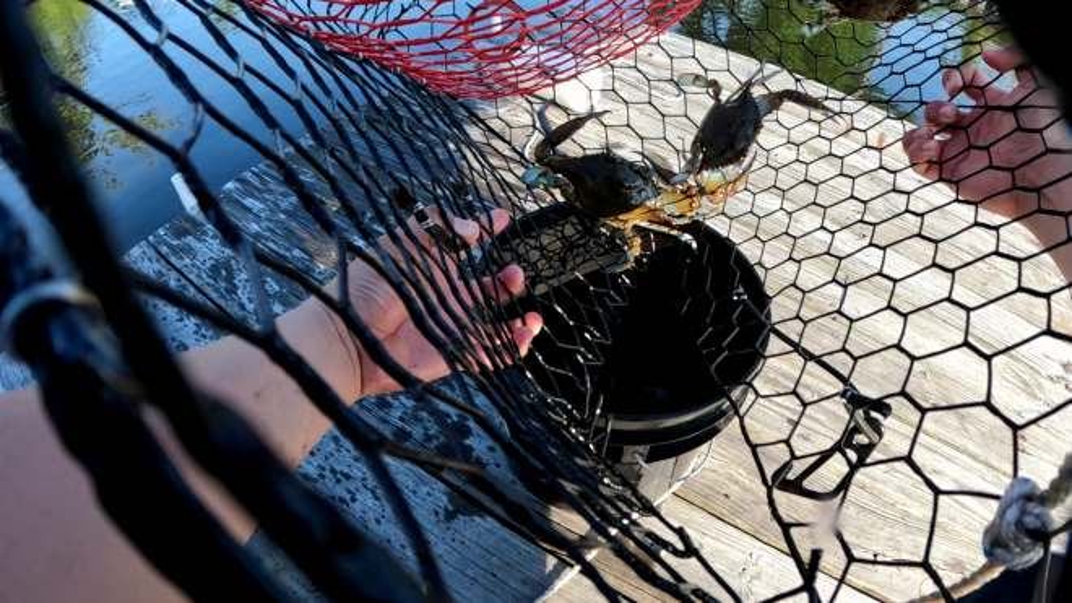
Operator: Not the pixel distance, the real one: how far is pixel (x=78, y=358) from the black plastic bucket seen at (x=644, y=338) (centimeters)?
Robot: 69.4
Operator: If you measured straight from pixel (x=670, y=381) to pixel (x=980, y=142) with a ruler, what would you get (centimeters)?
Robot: 42.4
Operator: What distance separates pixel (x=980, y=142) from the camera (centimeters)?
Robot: 75.0
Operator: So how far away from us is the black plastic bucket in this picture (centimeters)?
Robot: 86.0
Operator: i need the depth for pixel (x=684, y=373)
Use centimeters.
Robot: 83.3
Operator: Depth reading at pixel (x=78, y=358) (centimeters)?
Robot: 22.7
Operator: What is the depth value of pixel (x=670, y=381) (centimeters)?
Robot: 83.3
